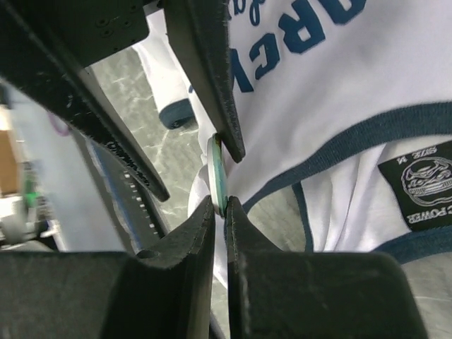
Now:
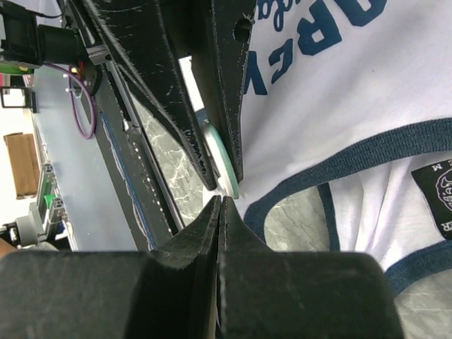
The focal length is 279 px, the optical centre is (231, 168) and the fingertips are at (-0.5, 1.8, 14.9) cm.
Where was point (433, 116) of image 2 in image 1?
[402, 104]
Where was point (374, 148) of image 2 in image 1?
[350, 140]
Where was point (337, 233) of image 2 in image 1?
[310, 227]
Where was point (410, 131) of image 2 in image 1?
[381, 120]
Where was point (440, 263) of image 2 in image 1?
[407, 254]
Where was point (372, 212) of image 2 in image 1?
[342, 205]
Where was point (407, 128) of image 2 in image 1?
[378, 117]
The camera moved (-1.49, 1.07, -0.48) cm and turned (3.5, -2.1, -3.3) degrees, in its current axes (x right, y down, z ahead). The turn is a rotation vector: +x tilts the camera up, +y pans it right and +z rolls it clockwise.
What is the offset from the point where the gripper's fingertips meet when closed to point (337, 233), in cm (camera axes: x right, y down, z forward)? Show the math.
Same point in image 1: (310, 227)
Lens distortion: small
With the camera's turn undone = (310, 227) rotated by (-3.5, 2.1, 3.3) degrees = (318, 251)
Parallax in x = 318 - 337 = -19 px
Pixels from centre = 318 - 231 = 87 px
Depth = (focal length * move right - pixels from centre * move ahead) / parallax = (279 * (-1.49) - 87 * (-0.48)) / (-19) = (-415.71 - (-41.76)) / (-19) = -373.95 / (-19) = 19.7 cm
Right of the camera ≈ 7.6 cm
Down from the camera ≈ 4.7 cm
Offset = (right, down, depth) - fingertips = (7.6, 4.7, 19.7) - (-0.5, 1.8, 14.9) = (8.1, 2.9, 4.8) cm
Would closing now pinch that exact spot? no
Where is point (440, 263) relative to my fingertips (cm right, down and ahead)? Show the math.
Same point in image 1: (407, 254)
Lens distortion: small
With the camera's turn undone = (407, 254) rotated by (-3.5, 2.1, 3.3) degrees = (420, 286)
Parallax in y = 286 - 263 = 23 px
Pixels from centre = 286 - 168 = 118 px
Depth = (focal length * move down - pixels from centre * move ahead) / parallax = (279 * 1.07 - 118 * (-0.48)) / 23 = (298.53 - (-56.64)) / 23 = 355.17 / 23 = 15.4 cm
Right of the camera ≈ 11.7 cm
Down from the camera ≈ 5.4 cm
Offset = (right, down, depth) - fingertips = (11.7, 5.4, 15.4) - (-0.5, 1.8, 14.9) = (12.2, 3.6, 0.5) cm
Would closing now pinch that exact spot? no
